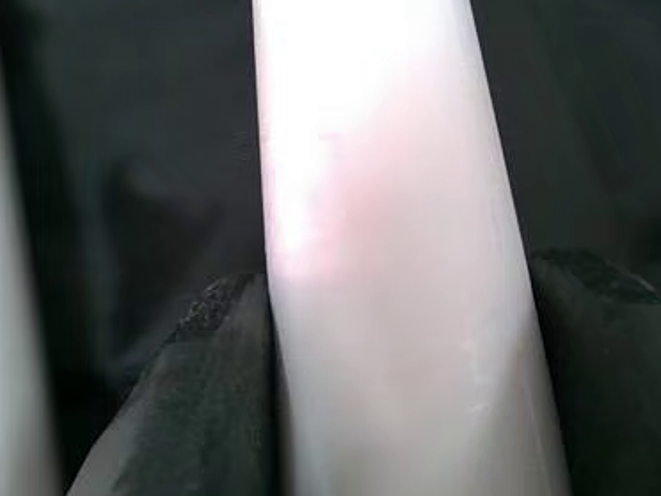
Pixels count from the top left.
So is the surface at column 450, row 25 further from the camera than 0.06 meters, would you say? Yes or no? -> Yes.
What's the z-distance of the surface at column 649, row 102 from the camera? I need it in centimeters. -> About 12.0 centimeters.
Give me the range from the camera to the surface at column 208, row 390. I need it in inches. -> About 2.6 inches.
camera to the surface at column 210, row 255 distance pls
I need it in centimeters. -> About 11.2 centimeters.
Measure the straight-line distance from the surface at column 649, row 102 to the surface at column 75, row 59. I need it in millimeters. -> About 103 millimeters.
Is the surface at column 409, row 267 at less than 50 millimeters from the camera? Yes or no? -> No.
